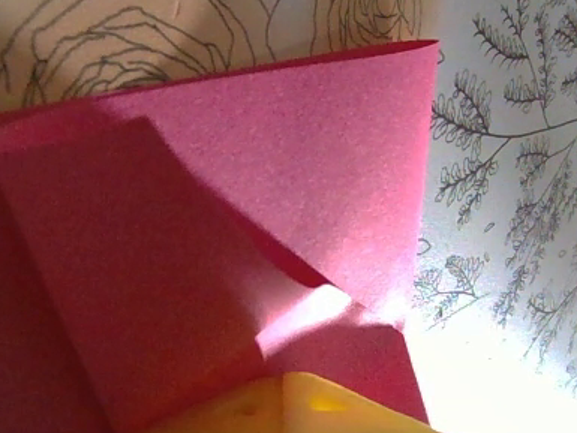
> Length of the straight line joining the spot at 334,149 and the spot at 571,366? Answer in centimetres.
Roughly 18.6 centimetres
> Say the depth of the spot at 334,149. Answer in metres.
Roughly 0.084 metres
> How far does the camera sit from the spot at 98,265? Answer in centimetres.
Roughly 6.3 centimetres
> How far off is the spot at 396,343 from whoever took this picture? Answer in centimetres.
Roughly 11.6 centimetres
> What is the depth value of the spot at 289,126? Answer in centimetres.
Roughly 7.7 centimetres
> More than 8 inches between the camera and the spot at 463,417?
No
